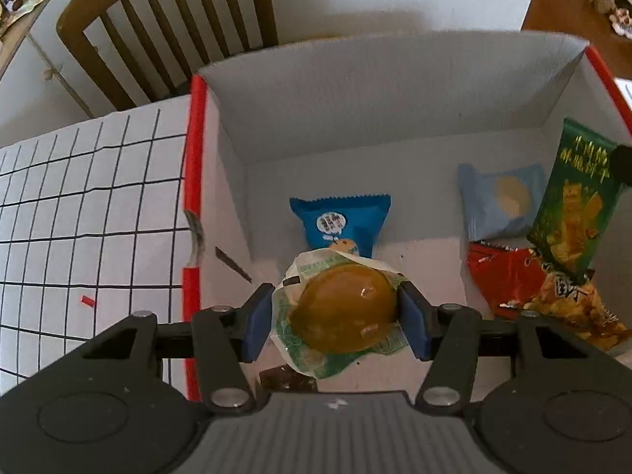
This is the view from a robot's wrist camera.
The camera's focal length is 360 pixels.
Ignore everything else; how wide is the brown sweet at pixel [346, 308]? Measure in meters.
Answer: 0.035 m
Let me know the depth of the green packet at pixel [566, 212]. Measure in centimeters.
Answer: 17.1 cm
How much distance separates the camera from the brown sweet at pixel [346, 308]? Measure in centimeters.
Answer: 12.3 cm
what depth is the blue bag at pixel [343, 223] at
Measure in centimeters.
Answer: 23.0 cm
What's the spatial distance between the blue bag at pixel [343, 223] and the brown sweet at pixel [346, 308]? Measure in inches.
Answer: 4.3 in
